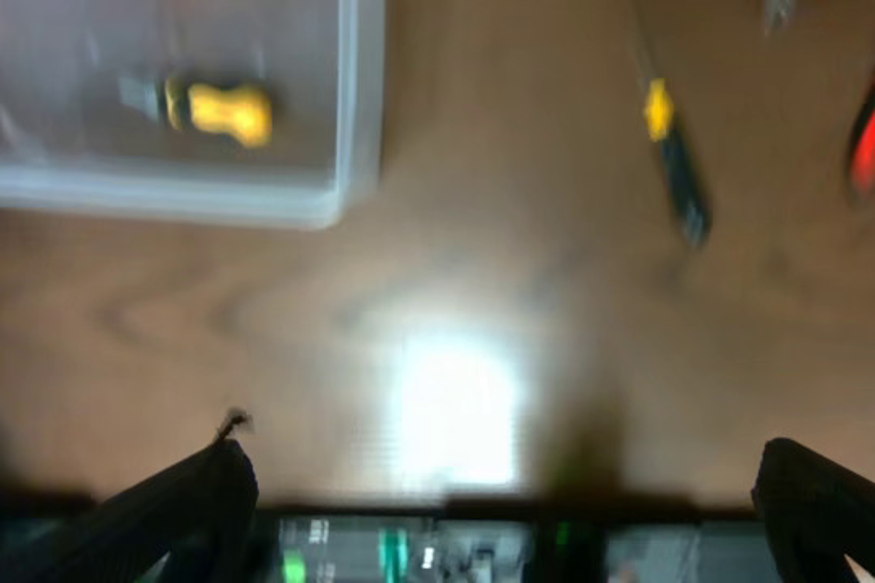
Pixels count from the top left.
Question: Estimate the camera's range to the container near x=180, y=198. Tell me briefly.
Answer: Roughly 38.1 centimeters from the viewpoint.

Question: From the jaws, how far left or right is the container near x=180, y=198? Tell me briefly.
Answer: About 23.6 centimeters to the left, I think.

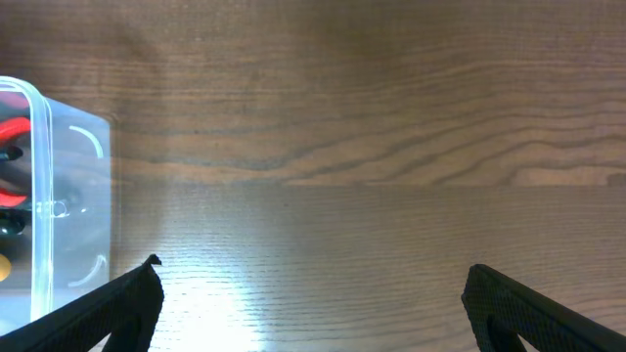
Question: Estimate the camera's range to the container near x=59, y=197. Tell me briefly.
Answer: Roughly 21.3 centimeters from the viewpoint.

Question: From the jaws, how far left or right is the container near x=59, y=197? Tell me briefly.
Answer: About 17.1 centimeters to the left, I think.

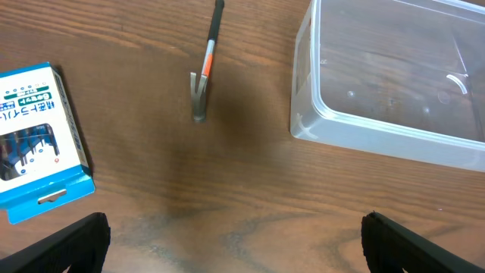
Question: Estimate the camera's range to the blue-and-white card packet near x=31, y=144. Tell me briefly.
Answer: Roughly 23.8 centimeters from the viewpoint.

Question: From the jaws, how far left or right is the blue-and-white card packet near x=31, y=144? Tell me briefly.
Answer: About 20.7 centimeters to the left, I think.

